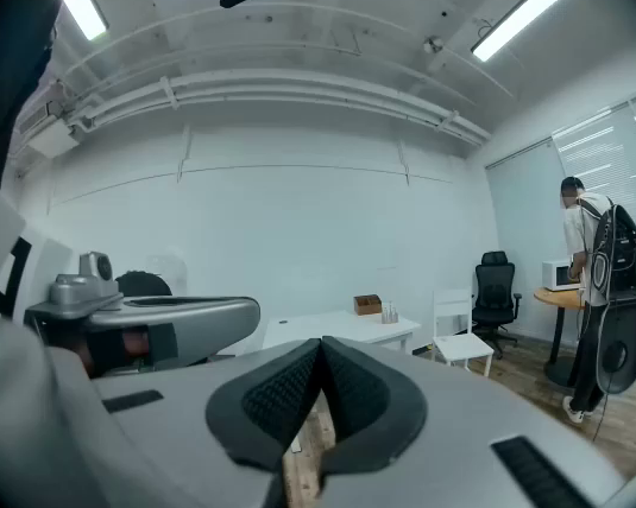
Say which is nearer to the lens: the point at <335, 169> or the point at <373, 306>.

point at <373, 306>

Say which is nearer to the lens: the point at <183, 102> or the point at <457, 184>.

point at <183, 102>

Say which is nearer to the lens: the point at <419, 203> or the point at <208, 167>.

point at <208, 167>

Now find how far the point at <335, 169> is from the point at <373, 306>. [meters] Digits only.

1.37

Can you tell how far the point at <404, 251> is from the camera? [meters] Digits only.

1.81

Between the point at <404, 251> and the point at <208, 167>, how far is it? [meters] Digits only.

2.17

